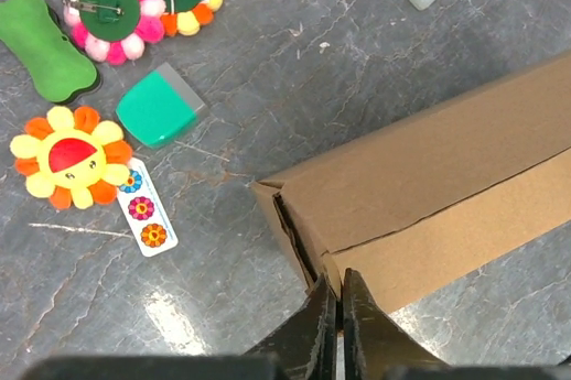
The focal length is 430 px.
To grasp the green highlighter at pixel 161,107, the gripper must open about 0.051 meters.
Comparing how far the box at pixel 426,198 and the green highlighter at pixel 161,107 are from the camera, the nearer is the box.
